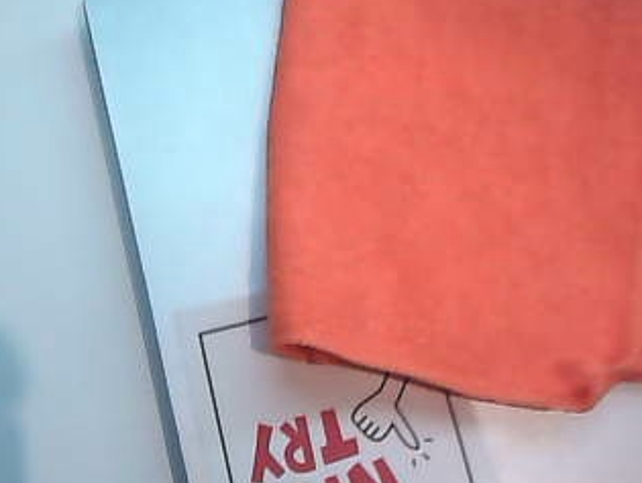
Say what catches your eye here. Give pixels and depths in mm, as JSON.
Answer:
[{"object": "sticker", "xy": [331, 451], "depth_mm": 307}, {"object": "laptop", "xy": [180, 70], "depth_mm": 331}, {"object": "orange rag", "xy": [504, 172], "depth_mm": 316}]

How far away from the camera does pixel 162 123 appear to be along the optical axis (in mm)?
326

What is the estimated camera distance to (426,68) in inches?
12.70

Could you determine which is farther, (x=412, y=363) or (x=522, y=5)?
(x=522, y=5)

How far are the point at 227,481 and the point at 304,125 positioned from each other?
4.67 inches

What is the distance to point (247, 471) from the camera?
11.93 inches

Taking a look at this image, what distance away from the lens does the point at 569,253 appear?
311 millimetres

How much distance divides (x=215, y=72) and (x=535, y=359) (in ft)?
0.48

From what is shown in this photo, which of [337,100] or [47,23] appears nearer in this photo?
[337,100]

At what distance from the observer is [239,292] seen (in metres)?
0.32

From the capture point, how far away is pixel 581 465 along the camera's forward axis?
12.40 inches

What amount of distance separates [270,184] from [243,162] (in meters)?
0.03

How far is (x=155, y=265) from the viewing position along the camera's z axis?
31.5 cm

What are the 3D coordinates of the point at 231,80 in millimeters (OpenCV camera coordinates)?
(-32, -59, 332)

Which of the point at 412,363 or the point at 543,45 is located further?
the point at 543,45

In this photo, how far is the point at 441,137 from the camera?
31.7 cm

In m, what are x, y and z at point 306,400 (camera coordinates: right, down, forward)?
(-0.005, 0.052, 0.310)

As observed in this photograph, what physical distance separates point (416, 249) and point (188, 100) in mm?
98
